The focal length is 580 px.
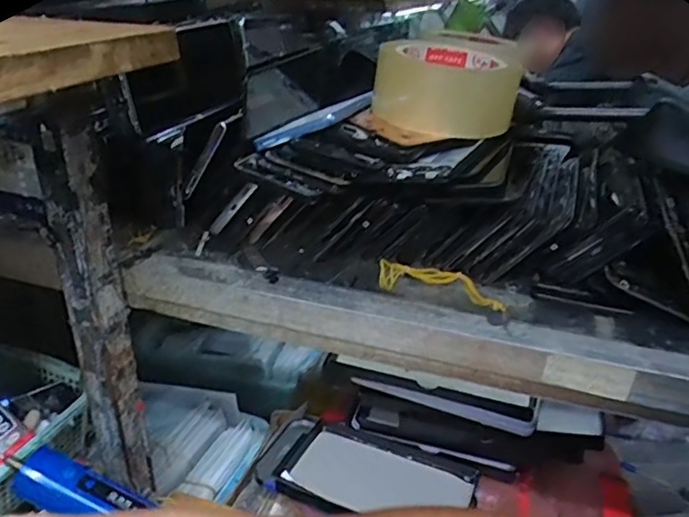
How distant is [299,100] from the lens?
1.789 feet

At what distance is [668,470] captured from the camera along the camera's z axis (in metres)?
0.60

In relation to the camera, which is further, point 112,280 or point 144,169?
point 144,169

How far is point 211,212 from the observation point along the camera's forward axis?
0.47 m

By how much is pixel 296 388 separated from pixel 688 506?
1.499 ft

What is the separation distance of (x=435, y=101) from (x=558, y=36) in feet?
3.12

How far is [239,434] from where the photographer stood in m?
0.71

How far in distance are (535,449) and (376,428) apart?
0.16m

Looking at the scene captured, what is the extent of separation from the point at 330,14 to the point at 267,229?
22.8 centimetres

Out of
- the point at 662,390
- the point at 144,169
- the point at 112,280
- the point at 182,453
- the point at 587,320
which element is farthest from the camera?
the point at 182,453

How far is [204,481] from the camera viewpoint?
64.7 cm

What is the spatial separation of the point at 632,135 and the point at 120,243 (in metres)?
0.39

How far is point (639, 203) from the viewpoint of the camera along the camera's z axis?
36.5cm

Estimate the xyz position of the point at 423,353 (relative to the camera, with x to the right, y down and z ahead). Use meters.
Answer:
(0.052, 0.062, 0.380)

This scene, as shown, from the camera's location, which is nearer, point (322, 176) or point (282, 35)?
point (322, 176)

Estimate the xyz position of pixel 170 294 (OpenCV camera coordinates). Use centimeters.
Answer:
(-12.9, 2.7, 42.9)

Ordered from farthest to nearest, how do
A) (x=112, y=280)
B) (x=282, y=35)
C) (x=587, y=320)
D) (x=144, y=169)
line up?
(x=282, y=35) → (x=144, y=169) → (x=112, y=280) → (x=587, y=320)

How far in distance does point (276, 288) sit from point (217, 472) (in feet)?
1.15

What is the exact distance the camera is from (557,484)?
0.56 metres

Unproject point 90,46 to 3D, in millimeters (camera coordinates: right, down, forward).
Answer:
(-122, -102, 278)

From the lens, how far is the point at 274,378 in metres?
0.81

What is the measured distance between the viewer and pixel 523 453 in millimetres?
548

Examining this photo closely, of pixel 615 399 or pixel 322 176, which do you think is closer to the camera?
pixel 615 399
